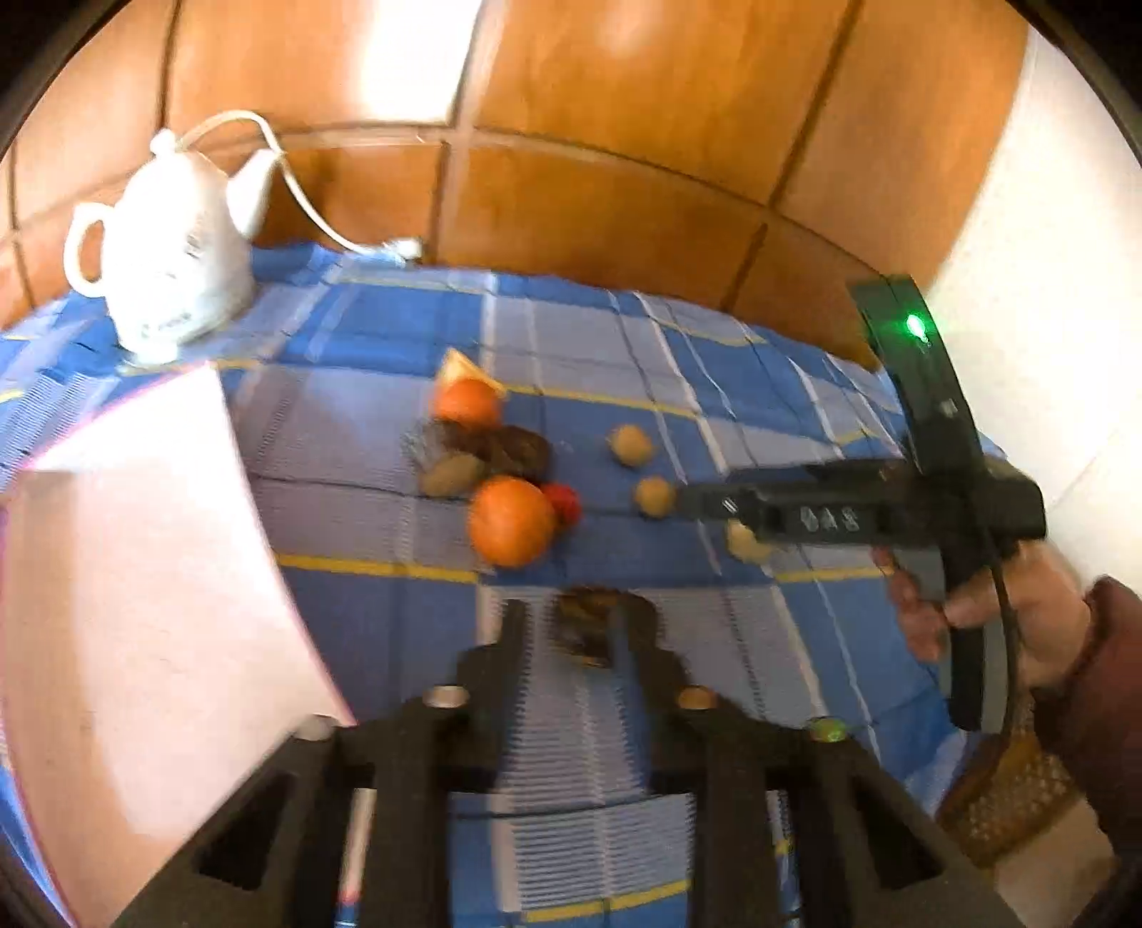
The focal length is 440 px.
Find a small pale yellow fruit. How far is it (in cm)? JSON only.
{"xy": [632, 446], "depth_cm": 27.4}
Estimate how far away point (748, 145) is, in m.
0.354
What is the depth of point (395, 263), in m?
0.404
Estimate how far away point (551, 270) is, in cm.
47.2
